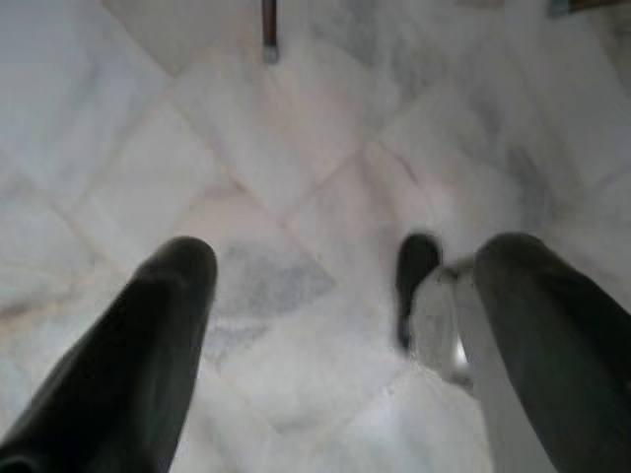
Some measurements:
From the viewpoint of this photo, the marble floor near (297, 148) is 0.615m away.
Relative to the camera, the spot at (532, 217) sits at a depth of 0.605m.
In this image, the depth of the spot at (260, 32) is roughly 0.614m.
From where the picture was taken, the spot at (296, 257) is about 0.626m away.
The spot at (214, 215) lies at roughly 0.627m from the camera.
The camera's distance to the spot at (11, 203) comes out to 0.636m.
